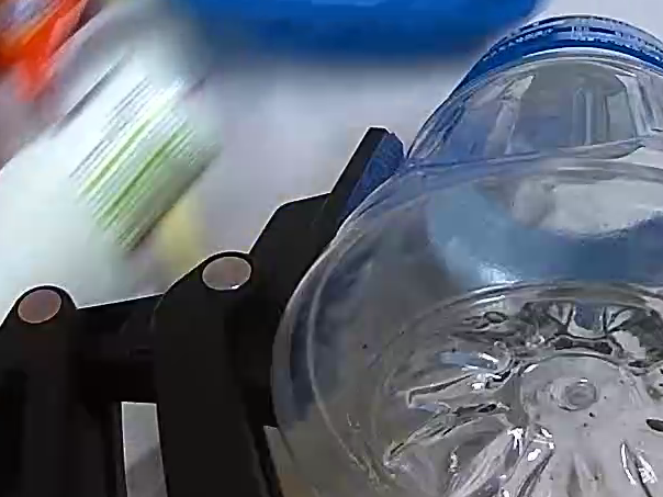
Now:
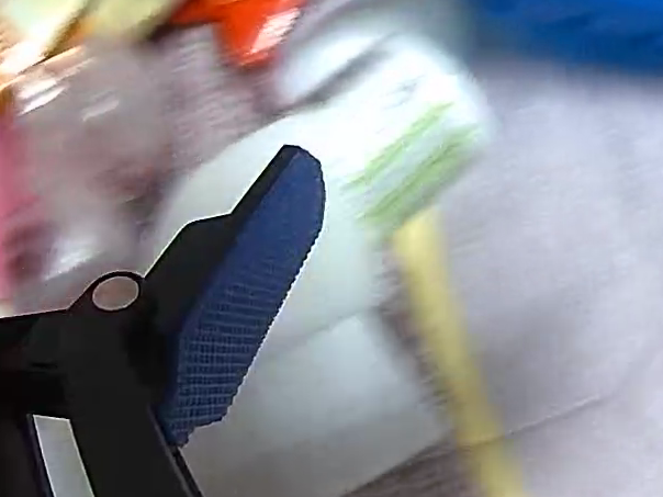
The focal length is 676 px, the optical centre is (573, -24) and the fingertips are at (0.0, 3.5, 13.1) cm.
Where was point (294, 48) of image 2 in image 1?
[63, 79]
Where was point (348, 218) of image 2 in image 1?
[86, 229]
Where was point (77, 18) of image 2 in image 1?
out of view
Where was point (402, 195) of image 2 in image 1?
[129, 202]
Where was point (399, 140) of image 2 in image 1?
[111, 156]
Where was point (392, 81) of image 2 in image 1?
[111, 103]
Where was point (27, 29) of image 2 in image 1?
out of view
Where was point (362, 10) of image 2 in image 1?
[106, 38]
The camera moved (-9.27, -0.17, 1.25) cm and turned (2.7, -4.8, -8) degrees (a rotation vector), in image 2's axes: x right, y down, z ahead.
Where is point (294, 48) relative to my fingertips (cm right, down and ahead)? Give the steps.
Match in image 1: (63, 79)
Lens distortion: too large to triangulate
Depth ≈ 20.4 cm
Right of the camera ≈ -9.0 cm
Down from the camera ≈ 2.3 cm
Offset = (right, down, depth) - fingertips = (-9.0, 2.3, 20.4) - (0.0, 3.5, 13.1) = (-9.0, -1.2, 7.3) cm
Between the fingers? no
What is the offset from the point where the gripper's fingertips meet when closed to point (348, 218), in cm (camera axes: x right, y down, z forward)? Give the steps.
Match in image 1: (86, 229)
Lens distortion: too large to triangulate
Depth ≈ 16.5 cm
Right of the camera ≈ -6.0 cm
Down from the camera ≈ 6.5 cm
Offset = (right, down, depth) - fingertips = (-6.0, 6.5, 16.5) - (0.0, 3.5, 13.1) = (-6.0, 3.0, 3.4) cm
Between the fingers? no
